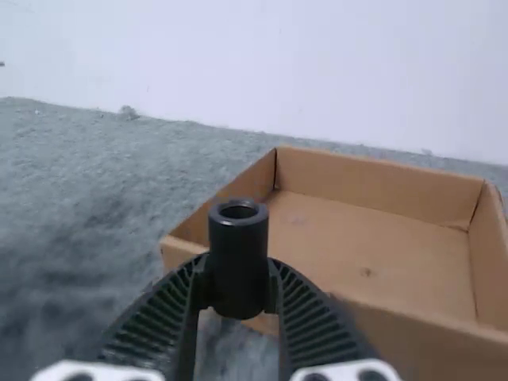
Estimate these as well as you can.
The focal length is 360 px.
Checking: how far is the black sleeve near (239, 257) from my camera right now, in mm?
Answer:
113
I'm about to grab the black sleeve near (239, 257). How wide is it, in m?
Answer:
0.020
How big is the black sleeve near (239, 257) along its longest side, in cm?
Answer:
4.1
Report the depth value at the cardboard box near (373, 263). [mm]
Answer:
254
